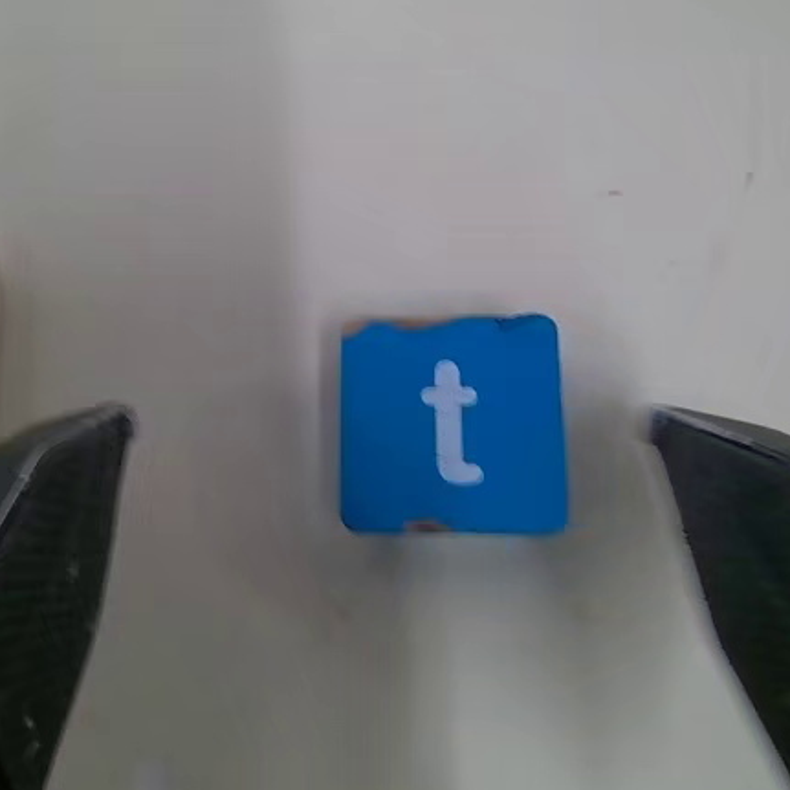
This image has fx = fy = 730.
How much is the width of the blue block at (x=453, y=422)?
30 mm
